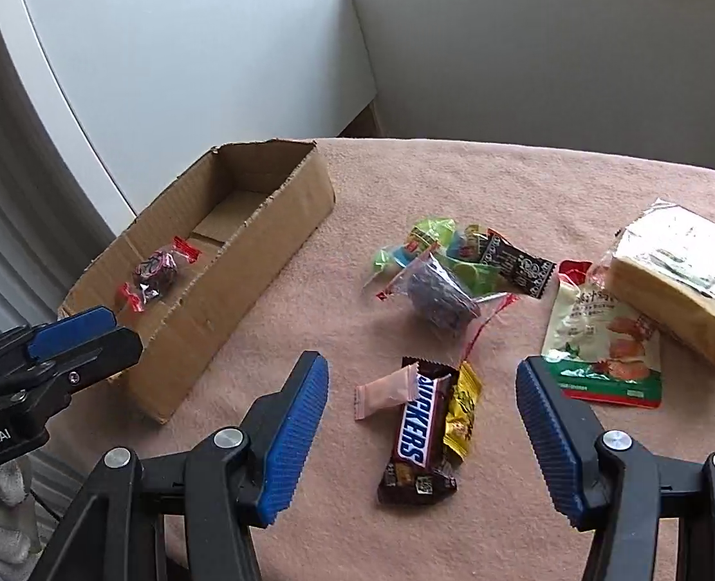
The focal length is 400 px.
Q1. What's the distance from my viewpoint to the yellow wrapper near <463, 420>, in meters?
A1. The yellow wrapper near <463, 420> sits about 0.187m away.

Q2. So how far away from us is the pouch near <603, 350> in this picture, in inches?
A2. Approximately 7.5in.

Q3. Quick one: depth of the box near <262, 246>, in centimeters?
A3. The box near <262, 246> sits about 29.7cm away.

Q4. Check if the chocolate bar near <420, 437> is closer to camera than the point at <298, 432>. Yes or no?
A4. No.

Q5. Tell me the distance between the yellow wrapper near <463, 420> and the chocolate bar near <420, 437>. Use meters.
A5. Roughly 0.023m in a straight line.

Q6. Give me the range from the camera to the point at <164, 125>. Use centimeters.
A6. About 43.1cm from the camera.

